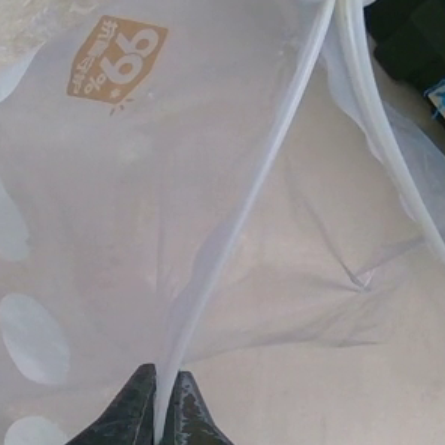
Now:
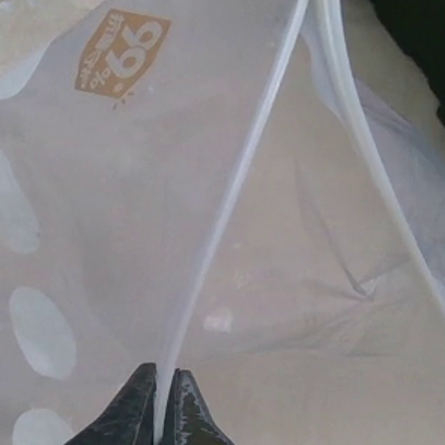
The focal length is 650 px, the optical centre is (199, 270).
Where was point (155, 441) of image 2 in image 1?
on the gripper
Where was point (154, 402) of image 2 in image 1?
on the gripper
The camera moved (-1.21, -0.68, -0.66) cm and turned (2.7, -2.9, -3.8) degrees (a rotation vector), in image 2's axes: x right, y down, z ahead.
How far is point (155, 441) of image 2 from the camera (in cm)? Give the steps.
In image 1: it moves with the camera, so can't triangulate
Depth ≈ 10.3 cm
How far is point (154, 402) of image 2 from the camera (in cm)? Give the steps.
In image 1: it moves with the camera, so can't triangulate
Depth ≈ 11.7 cm
